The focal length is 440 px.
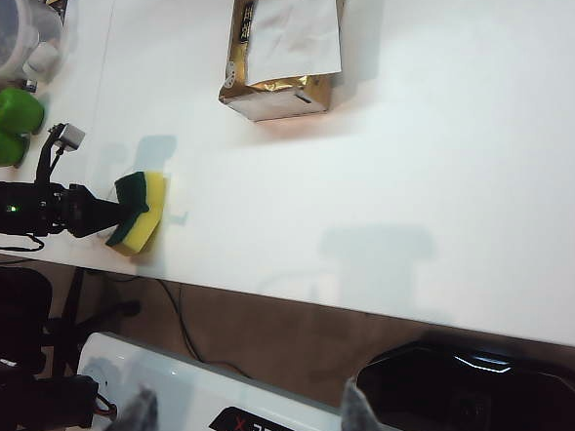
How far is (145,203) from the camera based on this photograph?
0.540m

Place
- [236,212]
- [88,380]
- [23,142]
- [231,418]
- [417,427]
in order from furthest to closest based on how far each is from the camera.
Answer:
[417,427]
[23,142]
[88,380]
[236,212]
[231,418]

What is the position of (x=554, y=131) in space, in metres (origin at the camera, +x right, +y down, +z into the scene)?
(0.175, -0.055, 0.290)

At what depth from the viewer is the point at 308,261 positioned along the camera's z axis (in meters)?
0.398

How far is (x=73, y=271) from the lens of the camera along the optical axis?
213.4cm

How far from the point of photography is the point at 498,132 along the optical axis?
1.025 feet

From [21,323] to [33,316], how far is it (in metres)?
0.074

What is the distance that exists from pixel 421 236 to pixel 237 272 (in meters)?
0.196

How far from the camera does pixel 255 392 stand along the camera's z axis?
415 mm

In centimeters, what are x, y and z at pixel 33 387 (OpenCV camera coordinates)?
(-27.9, 19.0, 49.3)

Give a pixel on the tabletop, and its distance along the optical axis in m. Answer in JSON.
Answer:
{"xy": [444, 132], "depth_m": 0.337}

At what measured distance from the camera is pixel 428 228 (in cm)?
33.3

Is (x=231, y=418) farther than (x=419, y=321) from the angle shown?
Yes

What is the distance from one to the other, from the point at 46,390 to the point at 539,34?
0.585 m

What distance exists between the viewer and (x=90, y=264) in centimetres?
64.0

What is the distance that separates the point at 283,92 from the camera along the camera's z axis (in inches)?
15.09

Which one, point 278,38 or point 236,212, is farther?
point 236,212

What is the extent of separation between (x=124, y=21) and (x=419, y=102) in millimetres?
534
